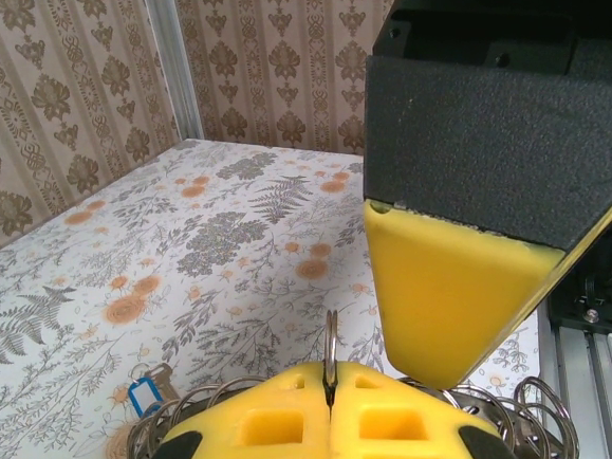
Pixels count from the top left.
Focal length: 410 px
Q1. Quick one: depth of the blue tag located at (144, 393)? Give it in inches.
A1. 14.7 in or so.

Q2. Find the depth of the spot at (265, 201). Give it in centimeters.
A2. Approximately 66.2 cm.

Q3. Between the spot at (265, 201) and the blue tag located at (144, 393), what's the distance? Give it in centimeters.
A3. Roughly 35.7 cm in a straight line.

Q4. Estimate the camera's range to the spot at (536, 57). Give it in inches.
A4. Around 3.1 in.

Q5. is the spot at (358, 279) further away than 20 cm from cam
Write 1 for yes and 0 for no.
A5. 1

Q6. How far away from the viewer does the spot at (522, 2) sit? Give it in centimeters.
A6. Maybe 8.2 cm.

